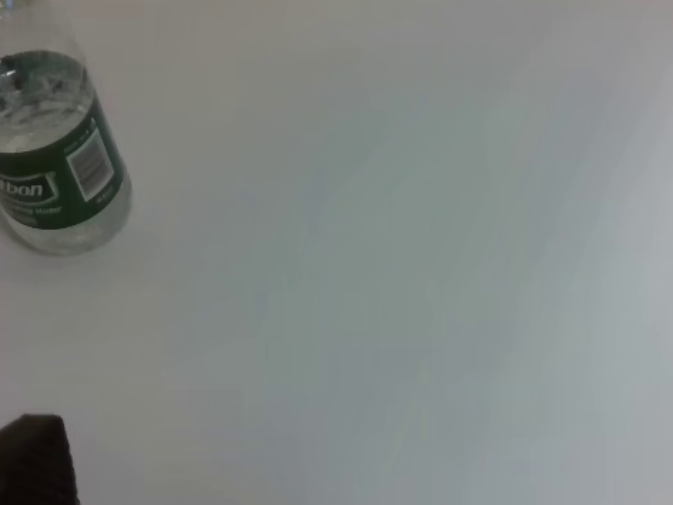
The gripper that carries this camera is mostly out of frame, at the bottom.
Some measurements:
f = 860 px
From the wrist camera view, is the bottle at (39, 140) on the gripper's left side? yes
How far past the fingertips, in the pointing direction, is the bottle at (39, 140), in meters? 0.257 meters
